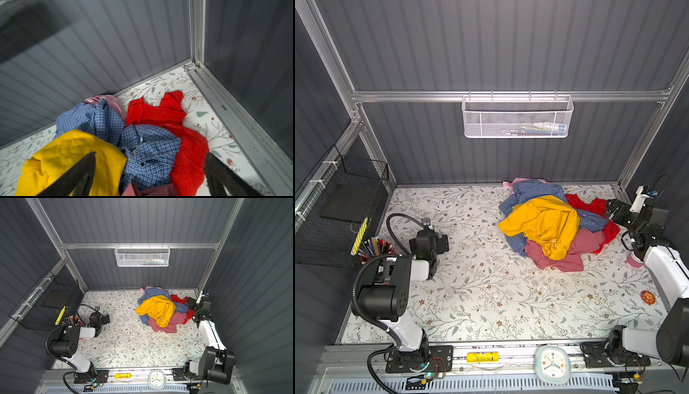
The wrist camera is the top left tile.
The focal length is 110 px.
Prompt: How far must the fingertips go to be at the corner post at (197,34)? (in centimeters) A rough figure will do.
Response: 43 cm

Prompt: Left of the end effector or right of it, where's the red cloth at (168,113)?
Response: right

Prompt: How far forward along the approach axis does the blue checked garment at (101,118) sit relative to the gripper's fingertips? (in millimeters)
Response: 184 mm

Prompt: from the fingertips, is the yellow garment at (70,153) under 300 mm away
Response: yep

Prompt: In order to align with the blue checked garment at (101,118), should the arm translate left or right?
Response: left

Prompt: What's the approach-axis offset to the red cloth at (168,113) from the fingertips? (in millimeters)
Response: 219 mm

